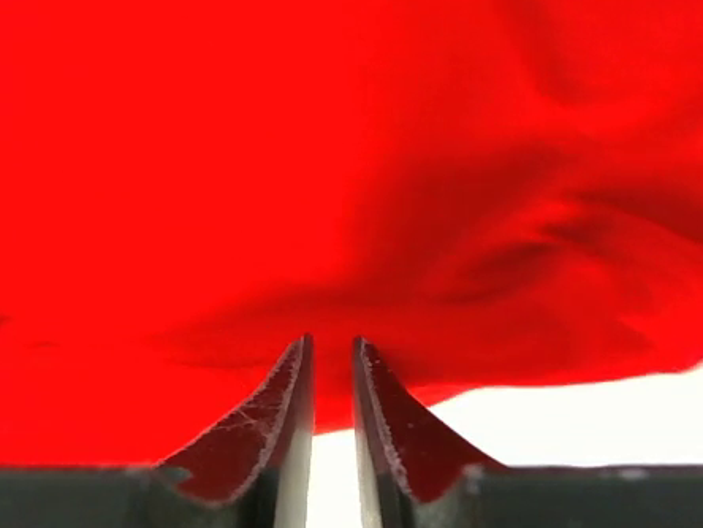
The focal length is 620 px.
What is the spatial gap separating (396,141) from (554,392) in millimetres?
88

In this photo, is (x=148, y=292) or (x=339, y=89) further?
(x=148, y=292)

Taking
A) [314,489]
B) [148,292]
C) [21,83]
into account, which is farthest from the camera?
[314,489]

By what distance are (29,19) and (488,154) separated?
0.128 metres

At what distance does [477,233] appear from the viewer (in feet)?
0.563

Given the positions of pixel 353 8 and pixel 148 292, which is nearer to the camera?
pixel 353 8

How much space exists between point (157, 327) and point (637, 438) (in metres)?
0.156

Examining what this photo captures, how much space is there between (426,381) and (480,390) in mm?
17

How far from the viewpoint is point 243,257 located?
187mm

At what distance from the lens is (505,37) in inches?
5.93

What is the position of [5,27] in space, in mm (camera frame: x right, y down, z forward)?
(-95, -65, 166)

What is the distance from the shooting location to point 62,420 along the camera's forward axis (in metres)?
0.229

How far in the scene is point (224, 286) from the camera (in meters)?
0.192

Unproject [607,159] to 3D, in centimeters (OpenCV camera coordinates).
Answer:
(6.3, -2.6, 15.4)

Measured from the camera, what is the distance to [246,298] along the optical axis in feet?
0.633

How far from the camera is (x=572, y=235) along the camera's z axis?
164 mm

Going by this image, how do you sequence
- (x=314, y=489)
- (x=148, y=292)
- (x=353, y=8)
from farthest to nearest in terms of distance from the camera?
(x=314, y=489) > (x=148, y=292) > (x=353, y=8)

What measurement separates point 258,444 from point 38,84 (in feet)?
0.461

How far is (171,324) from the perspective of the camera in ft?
0.667

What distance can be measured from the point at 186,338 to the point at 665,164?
150 millimetres

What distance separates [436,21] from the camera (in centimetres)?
15.1

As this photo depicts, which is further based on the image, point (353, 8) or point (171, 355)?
point (171, 355)

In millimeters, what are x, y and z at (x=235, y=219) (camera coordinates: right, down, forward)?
(-34, -13, 183)
